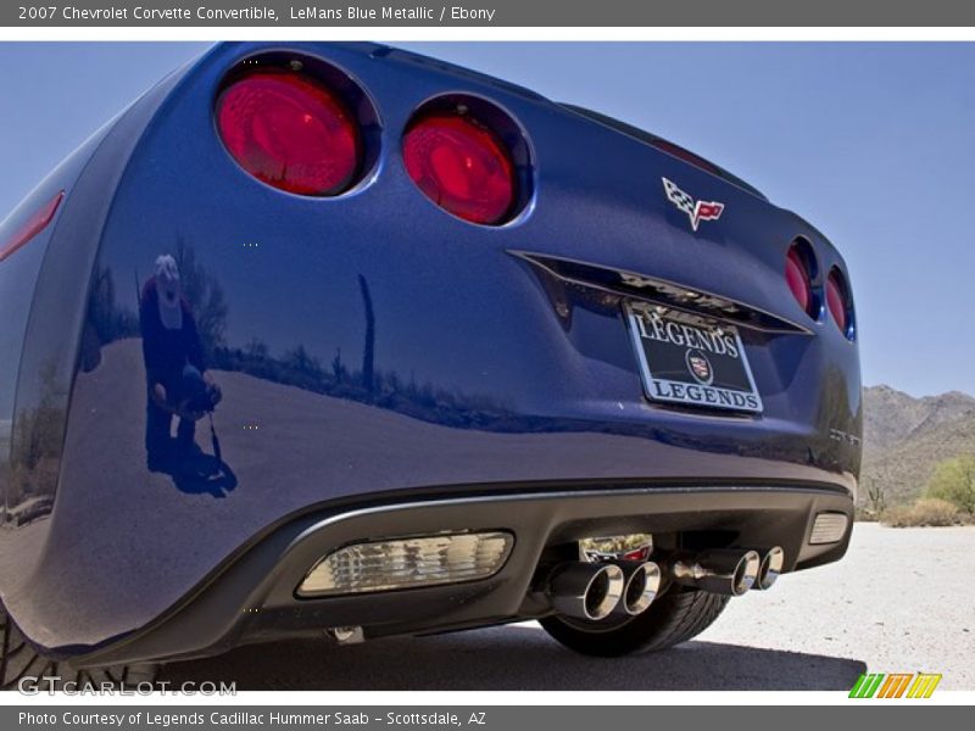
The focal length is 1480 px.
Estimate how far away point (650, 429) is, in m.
2.31
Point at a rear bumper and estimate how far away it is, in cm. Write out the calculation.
Position in the image: (478, 601)
Edge pixels: (82, 656), (843, 491)
Apparent span = sqrt((843 - 82)^2 + (656 - 491)^2) = 779 px
Real span: about 112.7 cm
Depth = focal length * real span / apparent span = 1480 * 112.7 / 779 = 214.1 cm
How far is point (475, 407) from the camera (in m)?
2.09
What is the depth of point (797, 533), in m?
2.81
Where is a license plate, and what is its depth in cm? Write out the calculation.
Position in the image: (691, 361)
Edge pixels: (627, 318), (761, 403)
Apparent span = sqrt((761 - 627)^2 + (403 - 318)^2) = 159 px
Real span: about 26.7 cm
Depth = focal length * real span / apparent span = 1480 * 26.7 / 159 = 248.5 cm
